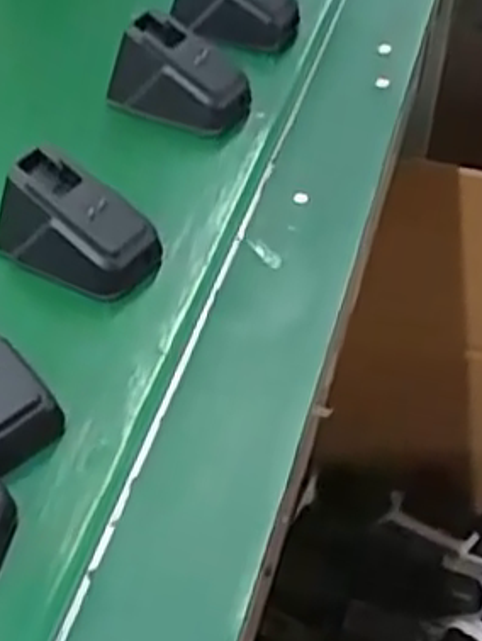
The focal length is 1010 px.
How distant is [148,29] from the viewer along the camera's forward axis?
514 millimetres

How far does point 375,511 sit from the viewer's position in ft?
3.127

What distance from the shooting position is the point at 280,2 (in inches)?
22.65

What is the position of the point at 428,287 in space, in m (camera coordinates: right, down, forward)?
(0.148, -0.025, 0.815)

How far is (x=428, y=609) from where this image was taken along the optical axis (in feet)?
2.861

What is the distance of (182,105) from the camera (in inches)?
19.94

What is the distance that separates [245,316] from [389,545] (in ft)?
1.765

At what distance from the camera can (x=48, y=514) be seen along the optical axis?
1819 mm

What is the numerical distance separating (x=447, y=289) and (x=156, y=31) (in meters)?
0.383

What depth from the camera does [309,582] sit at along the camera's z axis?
877 millimetres

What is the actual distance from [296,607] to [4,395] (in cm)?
58.8

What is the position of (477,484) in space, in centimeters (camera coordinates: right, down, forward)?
(21.7, 15.1, 93.5)

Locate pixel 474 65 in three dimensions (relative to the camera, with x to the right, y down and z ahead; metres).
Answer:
(0.385, -0.421, 1.730)

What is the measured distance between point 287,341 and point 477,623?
55.5 cm

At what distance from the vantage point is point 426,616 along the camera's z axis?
870mm

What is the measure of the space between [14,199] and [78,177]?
0.094ft

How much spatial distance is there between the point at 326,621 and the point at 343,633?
2.3cm

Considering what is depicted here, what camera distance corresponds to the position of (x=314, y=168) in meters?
0.479
